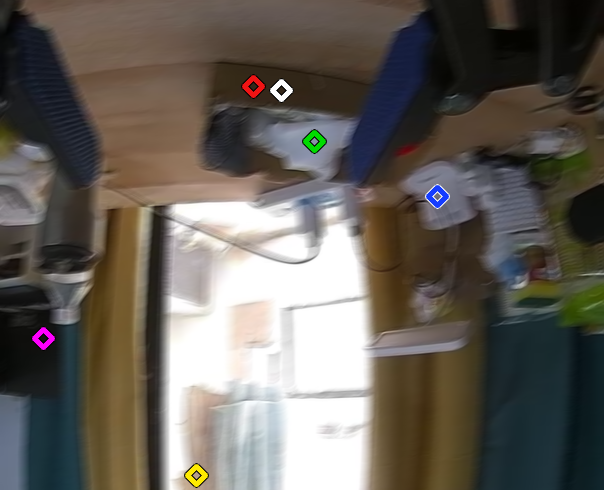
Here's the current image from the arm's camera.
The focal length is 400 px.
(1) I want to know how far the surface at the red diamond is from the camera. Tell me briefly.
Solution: Depth: 37.8 centimetres.
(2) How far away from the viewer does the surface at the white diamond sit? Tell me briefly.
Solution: Roughly 38.5 centimetres.
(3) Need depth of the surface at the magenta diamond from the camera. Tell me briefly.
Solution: Approximately 141.0 centimetres.
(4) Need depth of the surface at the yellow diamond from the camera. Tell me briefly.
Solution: Roughly 158.9 centimetres.
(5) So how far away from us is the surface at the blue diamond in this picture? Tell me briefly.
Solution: That's 64.3 centimetres.
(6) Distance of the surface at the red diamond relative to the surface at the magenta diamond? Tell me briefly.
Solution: Just about 157.5 centimetres.
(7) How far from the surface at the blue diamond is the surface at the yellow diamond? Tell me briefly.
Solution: They're about 164.7 centimetres apart.
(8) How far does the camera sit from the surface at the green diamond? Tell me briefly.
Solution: Roughly 44.2 centimetres.
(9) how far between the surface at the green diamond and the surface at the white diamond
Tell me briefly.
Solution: Around 7.7 centimetres, point to point.
